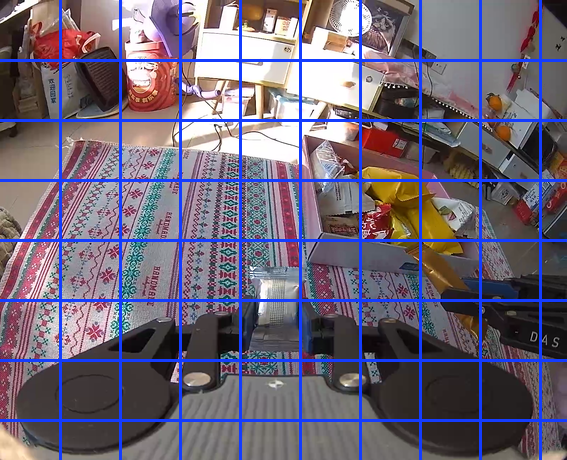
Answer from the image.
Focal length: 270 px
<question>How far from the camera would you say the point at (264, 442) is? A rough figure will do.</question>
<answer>roughly 4cm</answer>
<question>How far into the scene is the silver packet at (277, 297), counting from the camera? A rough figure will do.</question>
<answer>roughly 15cm</answer>
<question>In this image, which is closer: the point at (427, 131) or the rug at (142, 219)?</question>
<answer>the rug at (142, 219)</answer>
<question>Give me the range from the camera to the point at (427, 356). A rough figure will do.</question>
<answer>roughly 6cm</answer>
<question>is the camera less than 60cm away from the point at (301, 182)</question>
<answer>yep</answer>
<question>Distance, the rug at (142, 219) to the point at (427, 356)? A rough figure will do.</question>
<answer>roughly 28cm</answer>
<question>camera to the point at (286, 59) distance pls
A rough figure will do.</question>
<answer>roughly 87cm</answer>
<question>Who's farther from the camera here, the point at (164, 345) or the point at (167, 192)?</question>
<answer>the point at (167, 192)</answer>
